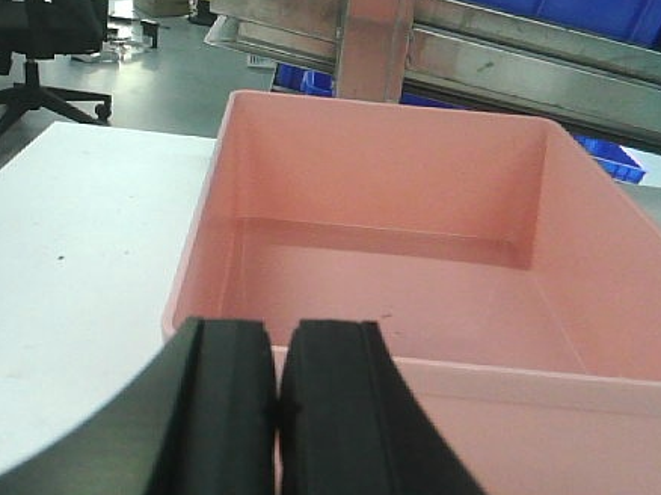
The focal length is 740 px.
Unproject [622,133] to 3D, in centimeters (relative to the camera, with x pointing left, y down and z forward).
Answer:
(-29.9, -11.9, 80.1)

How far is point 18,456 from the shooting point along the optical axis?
34.6 cm

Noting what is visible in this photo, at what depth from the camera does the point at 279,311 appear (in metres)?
0.468

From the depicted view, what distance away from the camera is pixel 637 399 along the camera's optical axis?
11.46 inches

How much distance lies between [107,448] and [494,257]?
504 millimetres

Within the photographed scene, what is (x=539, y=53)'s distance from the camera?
2.433 feet

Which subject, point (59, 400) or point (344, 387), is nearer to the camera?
point (344, 387)

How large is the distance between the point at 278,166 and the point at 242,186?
3.2cm

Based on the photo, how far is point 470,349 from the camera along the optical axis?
0.455 metres

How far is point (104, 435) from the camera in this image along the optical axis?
8.1cm

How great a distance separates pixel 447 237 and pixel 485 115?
0.098m

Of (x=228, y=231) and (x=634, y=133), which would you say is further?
(x=634, y=133)

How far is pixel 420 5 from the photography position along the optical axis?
695mm

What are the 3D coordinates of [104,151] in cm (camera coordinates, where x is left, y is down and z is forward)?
(19.9, -8.5, 64.4)

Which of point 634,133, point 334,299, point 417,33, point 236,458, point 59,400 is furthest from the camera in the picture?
point 634,133

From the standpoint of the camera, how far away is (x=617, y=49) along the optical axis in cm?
73.4

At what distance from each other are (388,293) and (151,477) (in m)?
0.432
